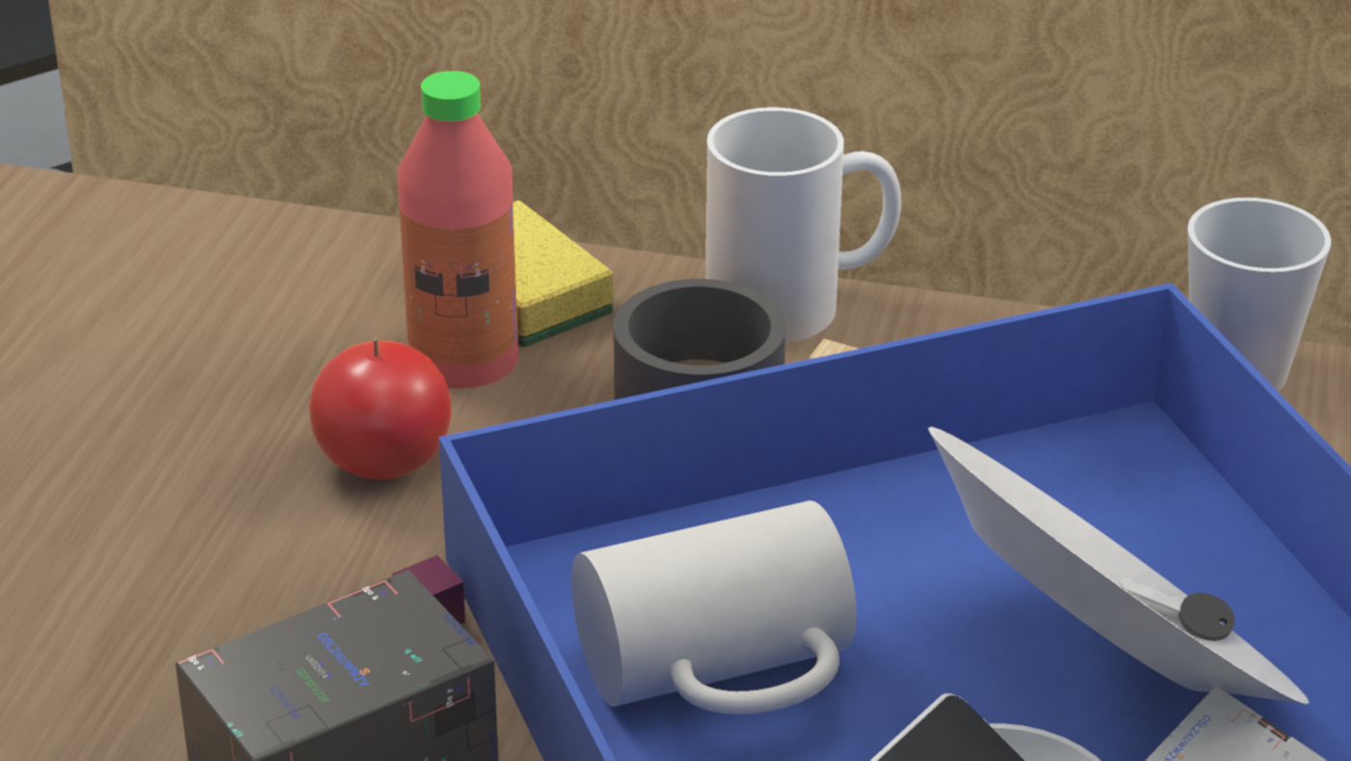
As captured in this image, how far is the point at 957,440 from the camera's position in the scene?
49.26 inches

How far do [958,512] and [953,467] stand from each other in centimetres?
19.8

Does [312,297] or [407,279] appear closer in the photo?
[407,279]

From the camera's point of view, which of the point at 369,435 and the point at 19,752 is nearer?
the point at 19,752

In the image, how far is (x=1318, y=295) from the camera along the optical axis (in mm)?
1784

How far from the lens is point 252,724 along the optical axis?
1.133 meters

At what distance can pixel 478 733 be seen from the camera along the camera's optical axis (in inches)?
46.69

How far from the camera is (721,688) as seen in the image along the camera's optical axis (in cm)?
124.7

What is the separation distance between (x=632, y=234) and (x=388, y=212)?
18.3 centimetres

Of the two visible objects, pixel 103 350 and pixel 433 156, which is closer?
pixel 433 156

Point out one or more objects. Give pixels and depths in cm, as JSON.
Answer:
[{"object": "plate", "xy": [1093, 586], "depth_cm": 111.2}, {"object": "key", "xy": [1191, 610], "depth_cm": 125.9}]

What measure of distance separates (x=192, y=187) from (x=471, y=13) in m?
0.279

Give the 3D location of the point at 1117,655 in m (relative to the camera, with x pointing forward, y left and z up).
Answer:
(1.268, -0.210, -0.130)

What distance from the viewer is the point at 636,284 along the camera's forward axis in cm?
153.9

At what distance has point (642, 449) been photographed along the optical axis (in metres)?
1.331

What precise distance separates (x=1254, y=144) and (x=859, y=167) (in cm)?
37.9

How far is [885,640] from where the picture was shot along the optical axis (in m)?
1.276

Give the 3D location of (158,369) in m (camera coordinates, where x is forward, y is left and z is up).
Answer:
(1.466, 0.283, 0.006)
